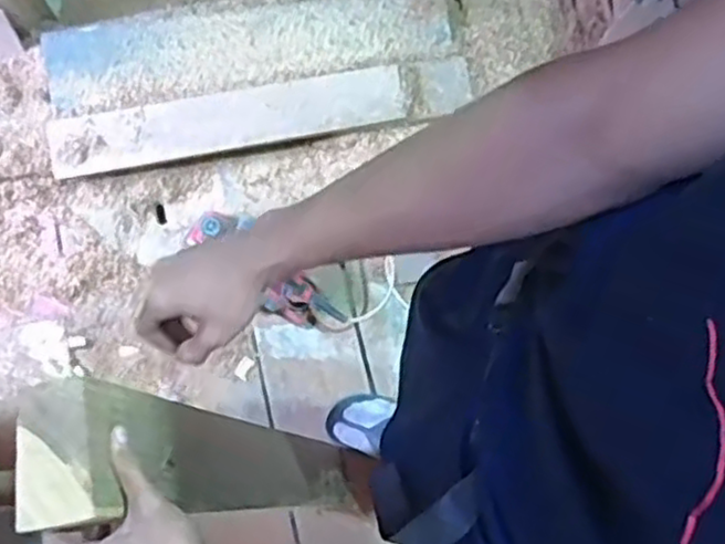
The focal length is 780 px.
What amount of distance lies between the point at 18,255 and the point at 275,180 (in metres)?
0.476

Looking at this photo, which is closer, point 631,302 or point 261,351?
point 631,302

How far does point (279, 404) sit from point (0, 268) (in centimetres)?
54.1

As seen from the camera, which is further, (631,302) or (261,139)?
(261,139)

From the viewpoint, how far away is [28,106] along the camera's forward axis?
1367mm

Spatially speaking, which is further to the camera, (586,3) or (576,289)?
(586,3)

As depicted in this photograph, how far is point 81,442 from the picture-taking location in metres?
0.524

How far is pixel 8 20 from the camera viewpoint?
1321 millimetres

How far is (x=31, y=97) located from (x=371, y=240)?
1104 mm

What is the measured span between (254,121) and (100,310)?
430 mm

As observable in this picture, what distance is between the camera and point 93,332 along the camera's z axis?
53.42 inches

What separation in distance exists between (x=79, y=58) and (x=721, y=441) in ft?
4.415

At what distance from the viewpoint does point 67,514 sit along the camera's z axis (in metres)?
0.510

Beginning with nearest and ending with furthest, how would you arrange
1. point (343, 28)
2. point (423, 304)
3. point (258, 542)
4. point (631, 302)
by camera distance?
1. point (631, 302)
2. point (423, 304)
3. point (258, 542)
4. point (343, 28)

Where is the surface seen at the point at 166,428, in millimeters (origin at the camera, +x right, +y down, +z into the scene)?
(-167, 133, 660)

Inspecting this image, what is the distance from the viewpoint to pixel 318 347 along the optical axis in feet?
4.575

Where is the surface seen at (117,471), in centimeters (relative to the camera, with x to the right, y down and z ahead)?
(-17.2, 14.0, 54.4)

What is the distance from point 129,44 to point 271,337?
582mm

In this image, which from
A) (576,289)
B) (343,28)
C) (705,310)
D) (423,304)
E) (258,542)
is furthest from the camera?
(343,28)

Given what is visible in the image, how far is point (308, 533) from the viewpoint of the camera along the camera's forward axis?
134.8 cm

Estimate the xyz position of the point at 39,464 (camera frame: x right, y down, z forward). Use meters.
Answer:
(-0.221, 0.132, 0.528)

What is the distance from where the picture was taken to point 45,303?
134.6 cm

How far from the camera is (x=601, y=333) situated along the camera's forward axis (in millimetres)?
324
